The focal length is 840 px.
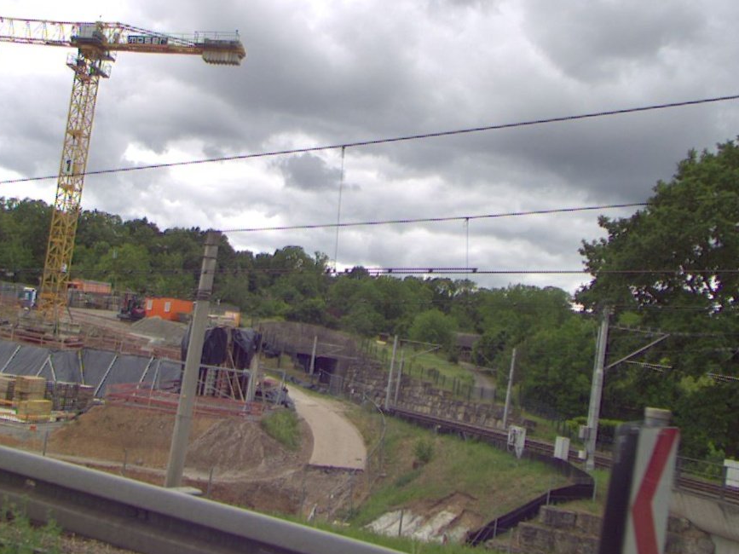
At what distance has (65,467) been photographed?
41.2 m

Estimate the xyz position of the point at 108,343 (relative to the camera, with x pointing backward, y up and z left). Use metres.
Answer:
(-75.02, -5.76, 23.99)

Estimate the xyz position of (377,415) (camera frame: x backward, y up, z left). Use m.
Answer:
(-59.92, -9.56, -0.43)

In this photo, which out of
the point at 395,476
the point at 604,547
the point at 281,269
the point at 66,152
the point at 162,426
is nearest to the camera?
the point at 281,269

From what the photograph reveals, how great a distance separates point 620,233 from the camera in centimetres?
5027

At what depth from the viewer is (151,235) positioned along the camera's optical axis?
54.4 feet

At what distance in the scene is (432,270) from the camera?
30.5ft

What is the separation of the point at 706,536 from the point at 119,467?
27383 millimetres

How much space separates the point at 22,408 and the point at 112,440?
23.1 ft

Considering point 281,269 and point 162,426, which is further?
point 162,426

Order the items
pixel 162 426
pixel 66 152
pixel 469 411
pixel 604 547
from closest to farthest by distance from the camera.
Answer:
pixel 604 547 → pixel 162 426 → pixel 469 411 → pixel 66 152

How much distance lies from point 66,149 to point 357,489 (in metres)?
49.7

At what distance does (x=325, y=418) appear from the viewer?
2256 inches

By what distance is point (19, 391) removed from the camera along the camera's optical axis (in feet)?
180

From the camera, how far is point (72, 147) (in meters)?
76.7

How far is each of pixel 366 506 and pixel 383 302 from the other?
2651 cm

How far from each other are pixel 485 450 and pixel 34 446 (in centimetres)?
2366

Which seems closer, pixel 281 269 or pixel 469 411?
pixel 281 269

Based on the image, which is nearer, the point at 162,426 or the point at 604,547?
the point at 604,547

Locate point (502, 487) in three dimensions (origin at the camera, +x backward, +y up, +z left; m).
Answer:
(-33.84, -8.15, -5.22)

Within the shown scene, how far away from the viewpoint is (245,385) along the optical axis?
57825 millimetres

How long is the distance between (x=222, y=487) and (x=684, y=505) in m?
41.6

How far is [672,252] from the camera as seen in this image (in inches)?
1983
